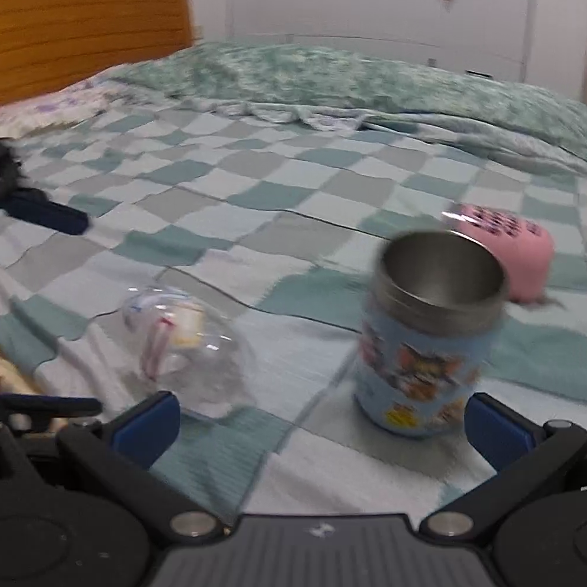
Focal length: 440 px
How wide is the blue cartoon cup at pixel (422, 357), for grasping purposes (centimeters)?
Close to 6.7 cm.
Estimate how far the pink cup at pixel (523, 246) lies from the blue cartoon cup at pixel (422, 357) in the physical scene. [centimeters]
About 21.2 cm.
What's the range from the camera to the pink cup at pixel (523, 246) (centimeters)?
The pink cup at pixel (523, 246) sits about 36.2 cm away.
Camera-to-blue cartoon cup at pixel (422, 357) range (centimeters)?
Its depth is about 20.8 cm.
What does the blue cartoon cup at pixel (422, 357) measure lengthwise (centimeters)?
About 11.9 cm, I think.
